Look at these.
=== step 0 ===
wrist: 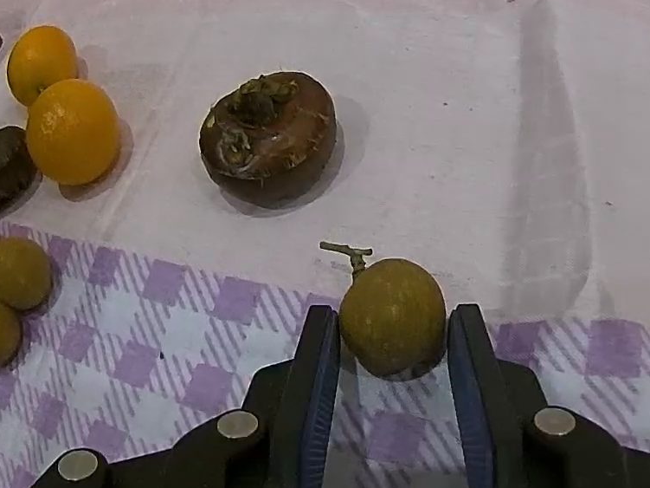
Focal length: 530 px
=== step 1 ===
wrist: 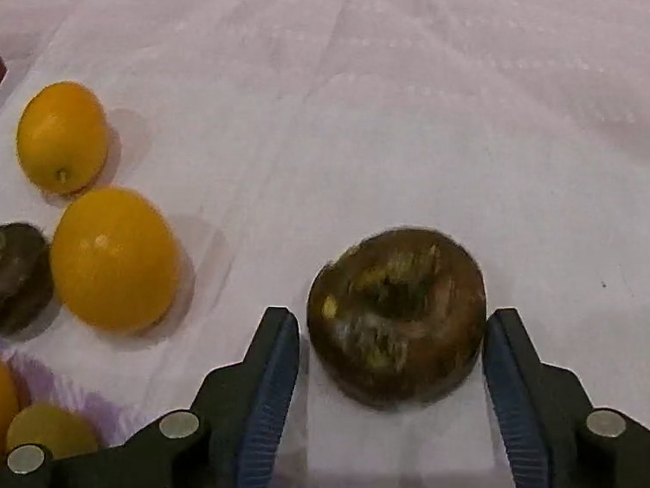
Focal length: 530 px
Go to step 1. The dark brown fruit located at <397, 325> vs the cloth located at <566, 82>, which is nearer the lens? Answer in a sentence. Of the dark brown fruit located at <397, 325> and the cloth located at <566, 82>, the one in front from the camera's view is the dark brown fruit.
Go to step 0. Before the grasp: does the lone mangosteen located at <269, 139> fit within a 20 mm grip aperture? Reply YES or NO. NO
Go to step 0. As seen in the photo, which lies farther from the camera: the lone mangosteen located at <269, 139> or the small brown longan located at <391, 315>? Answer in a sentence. Seen from the camera, of the lone mangosteen located at <269, 139> and the small brown longan located at <391, 315> the further one is the lone mangosteen.
